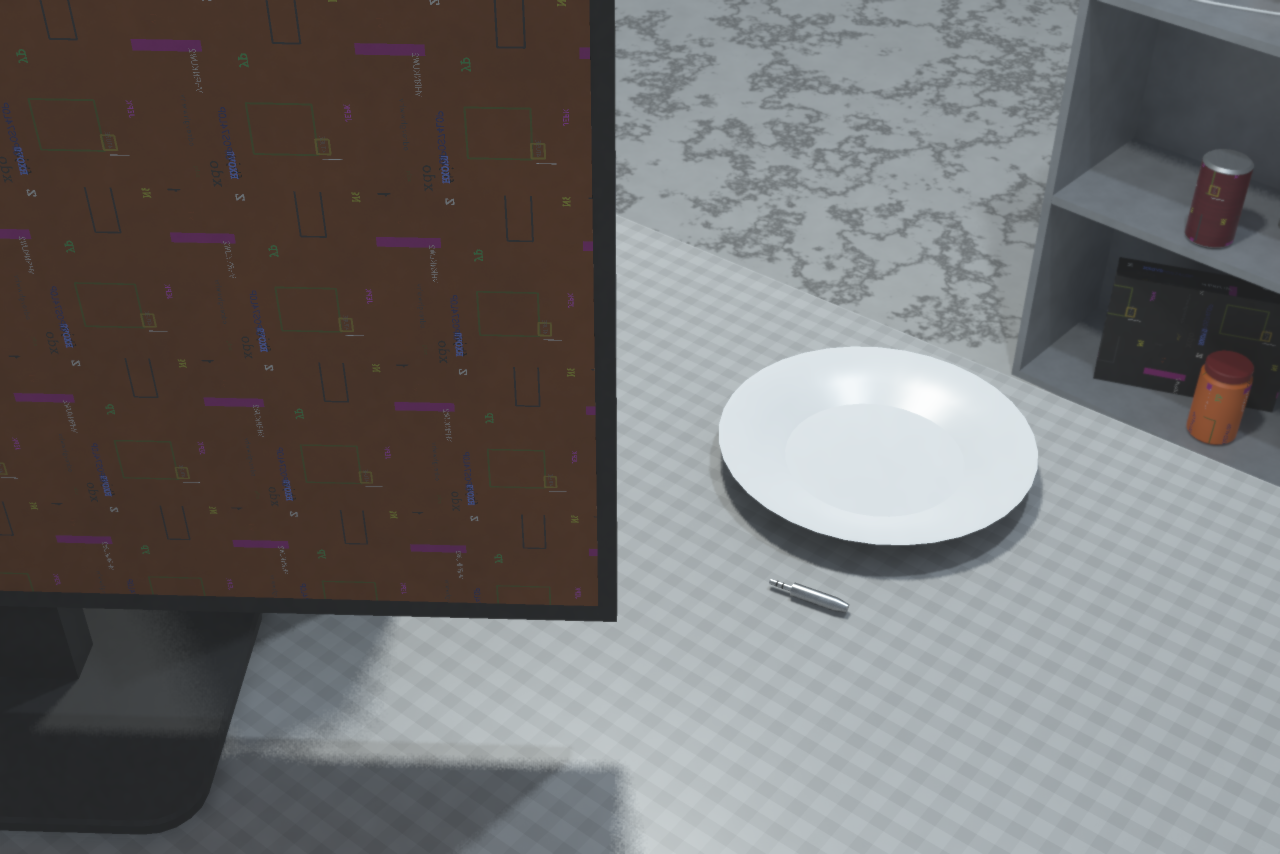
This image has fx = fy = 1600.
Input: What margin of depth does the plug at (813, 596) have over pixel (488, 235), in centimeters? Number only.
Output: 24
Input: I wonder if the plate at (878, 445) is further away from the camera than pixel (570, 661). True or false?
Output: true
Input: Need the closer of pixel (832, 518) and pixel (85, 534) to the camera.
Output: pixel (85, 534)
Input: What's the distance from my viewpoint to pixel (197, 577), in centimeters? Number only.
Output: 77
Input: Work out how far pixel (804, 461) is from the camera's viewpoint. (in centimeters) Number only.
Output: 98
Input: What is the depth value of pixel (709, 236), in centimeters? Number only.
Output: 283
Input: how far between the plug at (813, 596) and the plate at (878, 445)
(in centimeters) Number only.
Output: 15
